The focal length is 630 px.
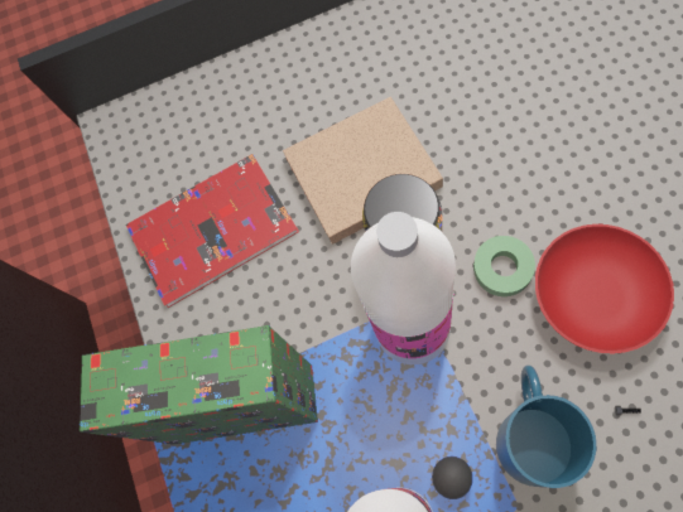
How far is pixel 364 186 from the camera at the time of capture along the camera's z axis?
0.787m

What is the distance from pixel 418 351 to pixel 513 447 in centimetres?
15.4

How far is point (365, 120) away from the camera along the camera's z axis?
81.8cm

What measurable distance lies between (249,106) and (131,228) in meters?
0.229

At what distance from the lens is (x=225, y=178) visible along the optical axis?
836mm

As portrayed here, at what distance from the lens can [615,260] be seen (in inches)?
28.75

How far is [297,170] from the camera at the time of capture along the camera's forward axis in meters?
0.807

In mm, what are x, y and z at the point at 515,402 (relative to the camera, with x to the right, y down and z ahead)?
(194, 164, 702)

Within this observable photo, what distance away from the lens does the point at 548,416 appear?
0.689 m

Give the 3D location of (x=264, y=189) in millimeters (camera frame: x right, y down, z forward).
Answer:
(-99, -86, 822)

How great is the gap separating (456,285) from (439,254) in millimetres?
263

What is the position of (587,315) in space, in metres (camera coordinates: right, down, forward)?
(0.284, 0.069, 0.718)

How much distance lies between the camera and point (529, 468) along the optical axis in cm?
67.5

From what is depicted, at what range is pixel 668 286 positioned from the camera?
685 millimetres

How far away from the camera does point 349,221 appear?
77.4 cm
